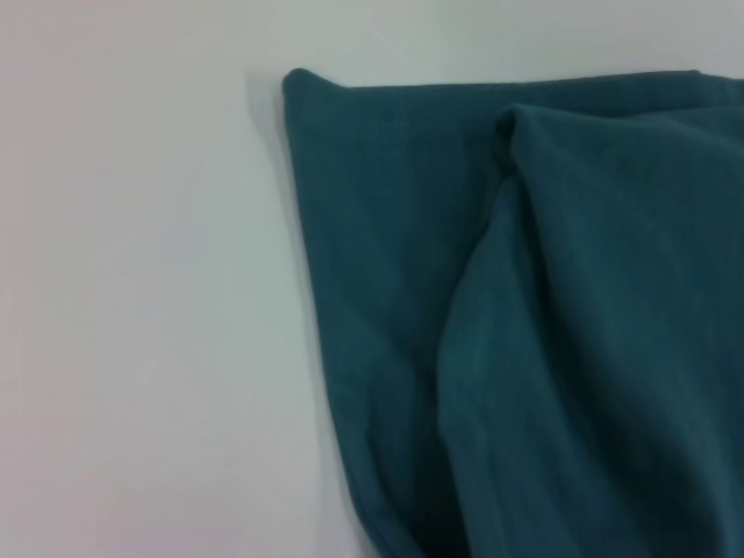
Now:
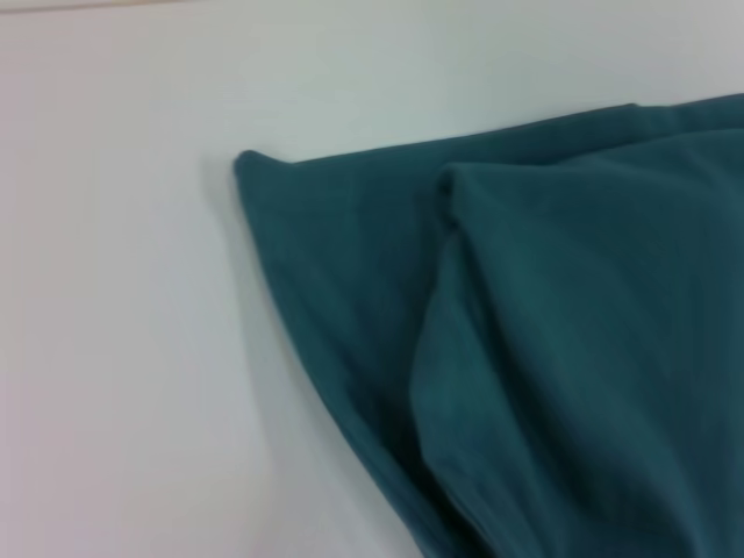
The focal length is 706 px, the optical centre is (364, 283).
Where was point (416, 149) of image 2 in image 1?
[473, 90]
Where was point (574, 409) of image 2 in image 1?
[621, 372]
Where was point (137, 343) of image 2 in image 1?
[167, 258]
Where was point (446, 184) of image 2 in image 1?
[508, 124]
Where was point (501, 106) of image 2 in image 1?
[563, 56]
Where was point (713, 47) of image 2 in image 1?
out of view
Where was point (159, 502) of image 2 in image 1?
[179, 423]
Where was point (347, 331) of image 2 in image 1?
[386, 270]
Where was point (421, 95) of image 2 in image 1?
[481, 35]
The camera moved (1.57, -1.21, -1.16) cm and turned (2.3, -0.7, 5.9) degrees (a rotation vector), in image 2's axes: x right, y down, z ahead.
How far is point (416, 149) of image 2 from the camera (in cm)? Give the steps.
In image 1: (473, 90)
Lens distortion: small
With the camera's turn undone = (473, 90) rotated by (-2.3, 0.7, -5.9) degrees = (462, 109)
Disparity in x = 462 - 416 = 46 px
Pixels from centre = 462 - 364 = 98 px
Depth = (focal length × move right - pixels from centre × move ahead) / disparity = (706 × 1.57 - 98 × (-1.16)) / 46 = (1108.42 - (-113.68)) / 46 = 1222.1 / 46 = 26.6 cm
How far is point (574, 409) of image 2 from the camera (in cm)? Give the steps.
In image 1: (621, 372)
Lens distortion: small
With the camera's turn undone = (621, 372) rotated by (-2.3, 0.7, -5.9) degrees = (641, 374)
Disparity in x = 641 - 574 = 67 px
Pixels from centre = 641 - 364 = 277 px
Depth = (focal length × move right - pixels from centre × move ahead) / disparity = (706 × 1.57 - 277 × (-1.16)) / 67 = (1108.42 - (-321.32)) / 67 = 1429.74 / 67 = 21.3 cm
